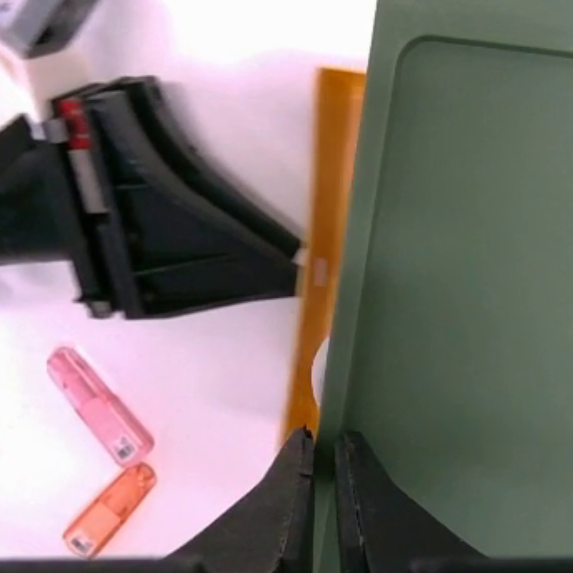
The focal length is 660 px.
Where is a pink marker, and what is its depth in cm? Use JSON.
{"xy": [97, 407], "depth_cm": 40.6}
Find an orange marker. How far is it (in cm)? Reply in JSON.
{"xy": [107, 510], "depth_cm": 42.5}
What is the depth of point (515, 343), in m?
0.134
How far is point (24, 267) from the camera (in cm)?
39.8
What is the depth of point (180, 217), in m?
0.288
